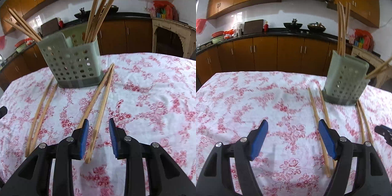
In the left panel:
Between point (54,84) and the pale green perforated utensil holder located at (75,66), the greater distance from the camera belongs to point (54,84).
The z-distance from the camera to point (57,87) is 25.7 centimetres.
Taking depth into account, the pale green perforated utensil holder located at (75,66) and point (160,98) are 19.9 centimetres apart.
The scene depth at point (24,92) is 29.2 centimetres.
Relative to the camera, point (98,57) sits at a depth of 20.3 centimetres.
The distance from the camera to point (160,98) comes out to 16.8 centimetres.
The vector from point (24,92) to point (54,84) has a length of 16.1 centimetres.
